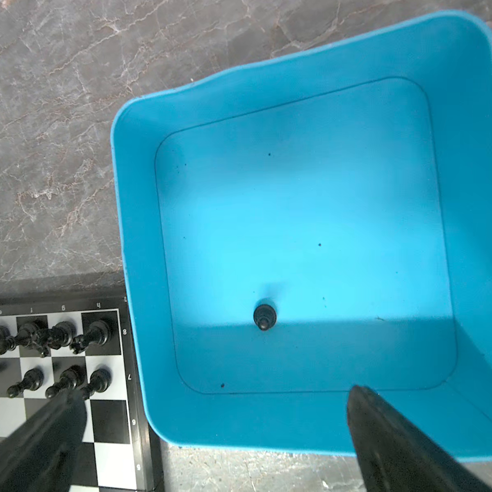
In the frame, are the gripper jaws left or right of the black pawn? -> Left.
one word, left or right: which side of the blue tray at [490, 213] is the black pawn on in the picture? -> Left.
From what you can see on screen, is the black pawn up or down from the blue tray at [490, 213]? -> Down.
